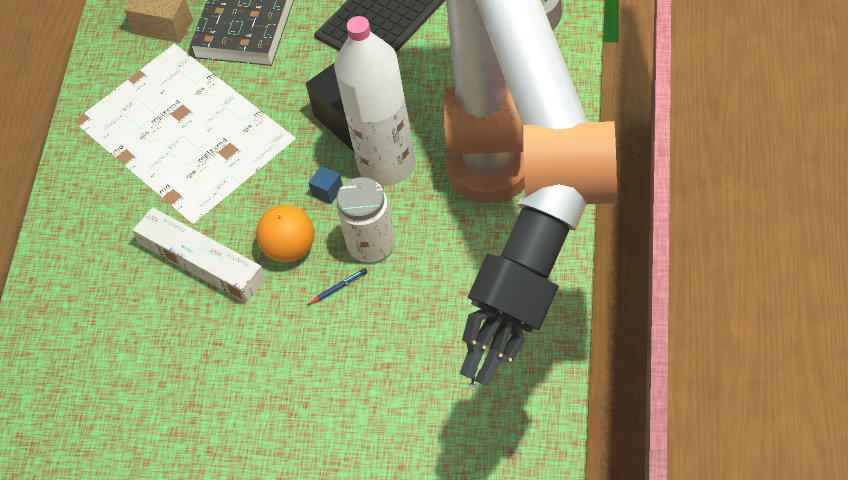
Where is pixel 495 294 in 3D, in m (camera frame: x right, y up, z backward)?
(0.083, -0.063, -1.789)

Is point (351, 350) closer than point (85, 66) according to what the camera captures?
Yes

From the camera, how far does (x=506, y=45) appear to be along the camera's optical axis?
1866 mm

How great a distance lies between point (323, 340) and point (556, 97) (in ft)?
1.793

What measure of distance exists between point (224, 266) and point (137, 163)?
0.909 ft

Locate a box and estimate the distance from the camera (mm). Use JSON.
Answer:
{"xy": [159, 18], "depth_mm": 2468}

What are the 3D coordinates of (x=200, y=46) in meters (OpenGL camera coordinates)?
(-0.355, 0.307, -2.457)

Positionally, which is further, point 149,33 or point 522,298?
point 149,33

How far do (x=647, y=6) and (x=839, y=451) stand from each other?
107.1 centimetres

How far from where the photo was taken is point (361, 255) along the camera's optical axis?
2.214 metres

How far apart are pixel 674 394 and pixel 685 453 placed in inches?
4.57

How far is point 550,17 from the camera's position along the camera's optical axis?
2.412 meters

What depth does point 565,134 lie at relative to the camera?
5.934ft

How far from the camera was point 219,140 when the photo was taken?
2387 mm

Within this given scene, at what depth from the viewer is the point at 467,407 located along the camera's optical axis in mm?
2088

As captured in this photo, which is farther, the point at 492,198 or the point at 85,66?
the point at 85,66

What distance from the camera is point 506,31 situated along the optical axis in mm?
1867

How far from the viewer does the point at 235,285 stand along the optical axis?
86.24 inches
